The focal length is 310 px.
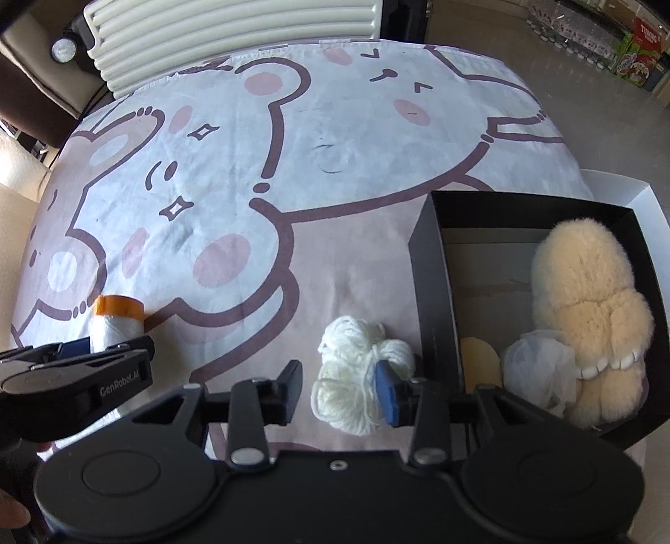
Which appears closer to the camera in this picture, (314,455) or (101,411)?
(314,455)

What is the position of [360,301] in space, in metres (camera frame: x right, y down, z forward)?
(0.013, 0.007, 0.219)

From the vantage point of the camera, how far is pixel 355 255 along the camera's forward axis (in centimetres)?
23.0

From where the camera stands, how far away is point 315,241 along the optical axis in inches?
9.21

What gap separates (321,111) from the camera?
28.0 centimetres

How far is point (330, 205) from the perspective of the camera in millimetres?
244

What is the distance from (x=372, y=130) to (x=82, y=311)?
0.330m

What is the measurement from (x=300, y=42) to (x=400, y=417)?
436 millimetres

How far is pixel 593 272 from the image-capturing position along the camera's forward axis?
0.152 m

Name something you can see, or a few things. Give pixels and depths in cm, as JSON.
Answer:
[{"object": "roll", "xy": [117, 324], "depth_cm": 17.7}, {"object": "open black box", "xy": [431, 268], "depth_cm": 17.8}, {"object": "crumpled white bag", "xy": [539, 368], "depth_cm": 15.2}, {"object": "white yarn", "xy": [355, 377], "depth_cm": 15.6}, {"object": "cloth", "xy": [335, 168], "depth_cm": 25.6}, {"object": "cream plush toy", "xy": [586, 301], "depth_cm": 15.7}]

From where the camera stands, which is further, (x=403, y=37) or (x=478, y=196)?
(x=403, y=37)

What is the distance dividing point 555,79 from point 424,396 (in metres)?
1.044

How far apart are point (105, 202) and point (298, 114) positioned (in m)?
0.229

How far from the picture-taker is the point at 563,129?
52.2cm

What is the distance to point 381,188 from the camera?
24.8 centimetres

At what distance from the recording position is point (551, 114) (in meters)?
0.538

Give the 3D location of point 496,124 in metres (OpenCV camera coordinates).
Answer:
(0.171, -0.185, 0.279)

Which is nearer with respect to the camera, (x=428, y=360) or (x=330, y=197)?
(x=428, y=360)
